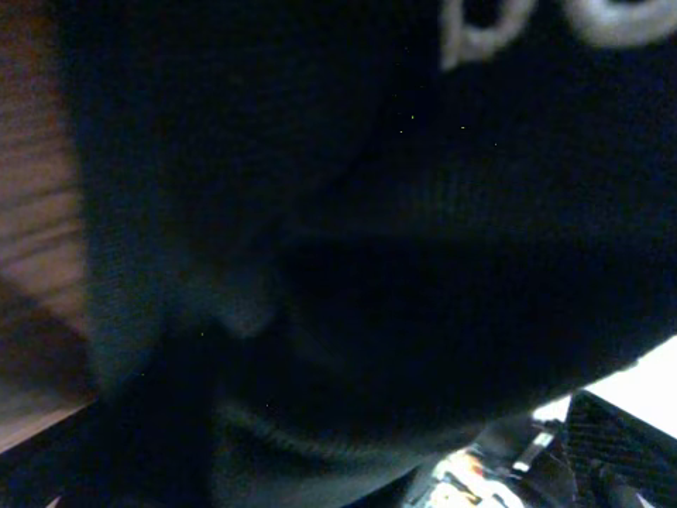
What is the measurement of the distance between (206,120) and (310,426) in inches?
2.27

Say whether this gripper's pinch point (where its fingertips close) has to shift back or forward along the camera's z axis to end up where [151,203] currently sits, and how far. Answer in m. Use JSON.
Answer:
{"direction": "back", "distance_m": 0.028}

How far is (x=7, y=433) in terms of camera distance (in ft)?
0.271

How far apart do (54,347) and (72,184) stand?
32 millimetres

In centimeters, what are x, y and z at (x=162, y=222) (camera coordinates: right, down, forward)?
(-2.6, -0.5, 6.9)

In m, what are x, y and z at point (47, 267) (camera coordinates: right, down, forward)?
(-0.043, 0.002, 0.068)

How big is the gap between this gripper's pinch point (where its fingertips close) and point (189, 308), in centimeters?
4.0

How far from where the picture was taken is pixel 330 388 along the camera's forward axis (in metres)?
0.087

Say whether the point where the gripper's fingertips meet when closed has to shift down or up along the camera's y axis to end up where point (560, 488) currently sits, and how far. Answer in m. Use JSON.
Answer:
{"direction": "down", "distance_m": 0.179}

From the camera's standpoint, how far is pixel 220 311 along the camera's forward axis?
0.266 ft

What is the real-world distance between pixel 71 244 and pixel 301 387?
0.046 meters

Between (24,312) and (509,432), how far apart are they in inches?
18.62

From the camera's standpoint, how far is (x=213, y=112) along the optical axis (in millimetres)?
62

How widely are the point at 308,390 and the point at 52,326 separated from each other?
0.147 feet

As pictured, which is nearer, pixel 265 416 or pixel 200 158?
pixel 200 158

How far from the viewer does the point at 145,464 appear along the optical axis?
0.091 m

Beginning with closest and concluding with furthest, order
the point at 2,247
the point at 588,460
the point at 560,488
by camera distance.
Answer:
1. the point at 2,247
2. the point at 588,460
3. the point at 560,488

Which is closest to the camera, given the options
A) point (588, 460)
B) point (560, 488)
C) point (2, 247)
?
point (2, 247)

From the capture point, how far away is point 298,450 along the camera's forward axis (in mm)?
92

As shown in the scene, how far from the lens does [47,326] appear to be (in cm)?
7.4

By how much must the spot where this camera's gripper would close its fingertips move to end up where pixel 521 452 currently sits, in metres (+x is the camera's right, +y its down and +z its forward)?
(0.178, 0.160, 0.346)

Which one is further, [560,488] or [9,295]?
[560,488]

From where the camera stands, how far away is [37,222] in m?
0.063

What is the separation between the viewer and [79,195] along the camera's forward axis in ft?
0.211

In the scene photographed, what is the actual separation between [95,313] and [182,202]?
27 millimetres

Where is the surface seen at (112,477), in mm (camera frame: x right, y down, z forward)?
(-44, 43, 89)

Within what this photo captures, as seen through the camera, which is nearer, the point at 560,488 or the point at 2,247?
the point at 2,247
